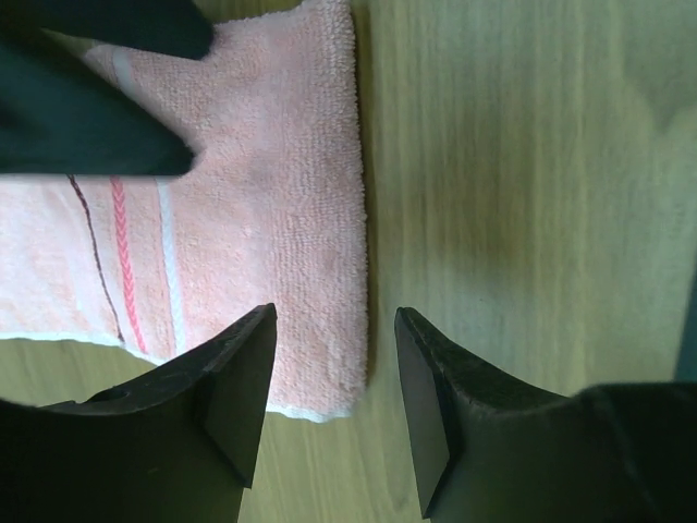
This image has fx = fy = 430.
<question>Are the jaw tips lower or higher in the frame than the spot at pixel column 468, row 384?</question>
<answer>higher</answer>
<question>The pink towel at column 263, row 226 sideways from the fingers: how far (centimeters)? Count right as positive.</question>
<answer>-3.5</answer>
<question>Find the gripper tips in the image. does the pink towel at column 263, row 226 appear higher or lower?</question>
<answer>higher</answer>
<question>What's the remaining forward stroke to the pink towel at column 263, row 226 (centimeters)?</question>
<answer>5.7</answer>
